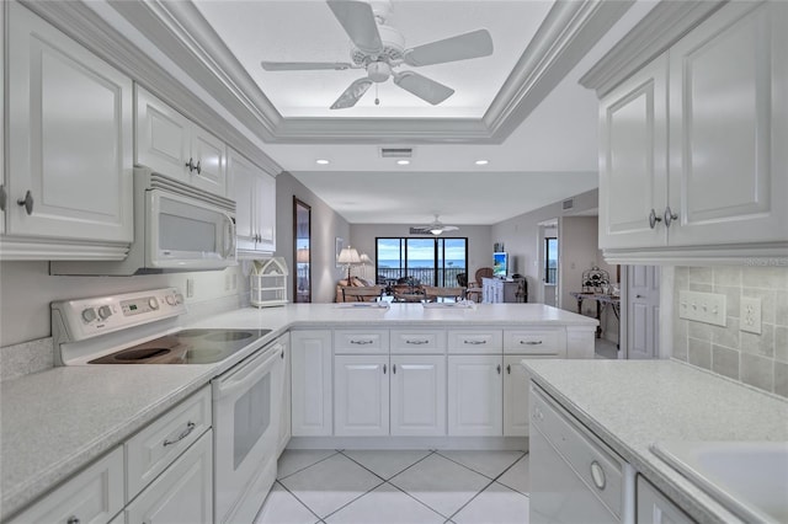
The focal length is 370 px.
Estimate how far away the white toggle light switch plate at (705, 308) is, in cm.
138.6
